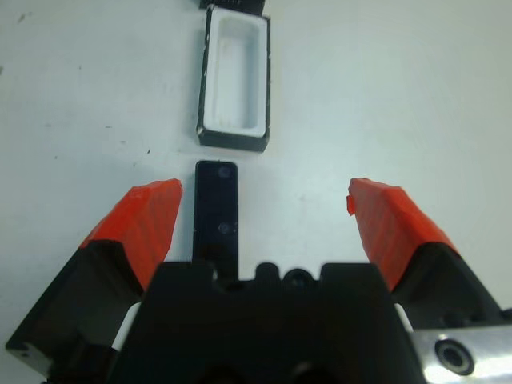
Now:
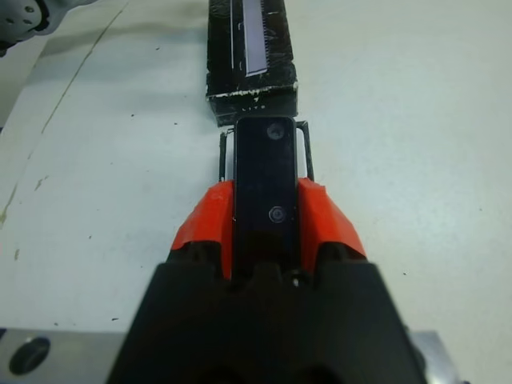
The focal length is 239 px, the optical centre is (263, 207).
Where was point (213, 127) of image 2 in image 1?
[194, 7]
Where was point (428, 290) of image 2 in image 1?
[325, 144]
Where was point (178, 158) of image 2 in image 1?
[162, 23]
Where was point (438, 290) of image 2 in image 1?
[330, 145]
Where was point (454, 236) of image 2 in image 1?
[344, 119]
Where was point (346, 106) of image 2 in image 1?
[296, 23]
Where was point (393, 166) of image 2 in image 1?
[319, 71]
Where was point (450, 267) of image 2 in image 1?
[339, 134]
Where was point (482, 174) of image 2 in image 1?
[367, 89]
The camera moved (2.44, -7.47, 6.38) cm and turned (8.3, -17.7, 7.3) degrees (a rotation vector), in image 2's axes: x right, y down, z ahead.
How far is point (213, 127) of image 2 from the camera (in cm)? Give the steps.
Same point in image 1: (194, 7)
Lens distortion: small
Without the rotation = (194, 7) rotated by (-8.3, 17.7, -7.3) degrees = (253, 72)
Parallax in y = 72 - 127 = -55 px
Pixels from centre = 72 - 207 = -135 px
Depth = (focal length * move down - pixels from centre * move ahead) / parallax = (239 * (-7.47) - (-135) * 6.38) / (-55) = (-1785.33 - (-861.3)) / (-55) = -924.03 / (-55) = 16.8 cm
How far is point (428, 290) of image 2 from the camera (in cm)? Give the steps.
Same point in image 1: (325, 144)
Lens distortion: small
Without the rotation = (325, 144) rotated by (-8.3, 17.7, -7.3) degrees = (402, 161)
Parallax in y = 161 - 290 = -129 px
Pixels from centre = 161 - 207 = -46 px
Depth = (focal length * move down - pixels from centre * move ahead) / parallax = (239 * (-7.47) - (-46) * 6.38) / (-129) = (-1785.33 - (-293.48)) / (-129) = -1491.85 / (-129) = 11.6 cm
